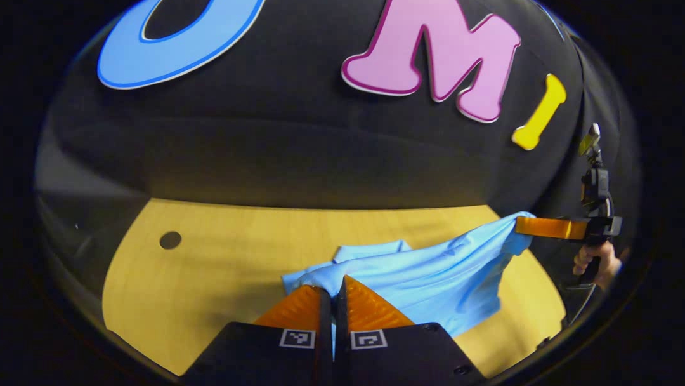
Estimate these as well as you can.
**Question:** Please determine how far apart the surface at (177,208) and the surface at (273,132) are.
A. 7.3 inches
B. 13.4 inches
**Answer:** B

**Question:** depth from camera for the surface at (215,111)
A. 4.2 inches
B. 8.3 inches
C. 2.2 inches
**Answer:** B

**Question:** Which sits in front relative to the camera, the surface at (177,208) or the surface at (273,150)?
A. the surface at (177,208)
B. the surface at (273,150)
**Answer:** B

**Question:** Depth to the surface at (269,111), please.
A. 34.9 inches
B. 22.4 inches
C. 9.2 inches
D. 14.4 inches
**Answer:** C

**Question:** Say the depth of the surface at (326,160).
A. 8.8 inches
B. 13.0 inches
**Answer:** B

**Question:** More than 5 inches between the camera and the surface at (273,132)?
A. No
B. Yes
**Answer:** B

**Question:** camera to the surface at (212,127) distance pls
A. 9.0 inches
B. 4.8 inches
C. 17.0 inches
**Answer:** A

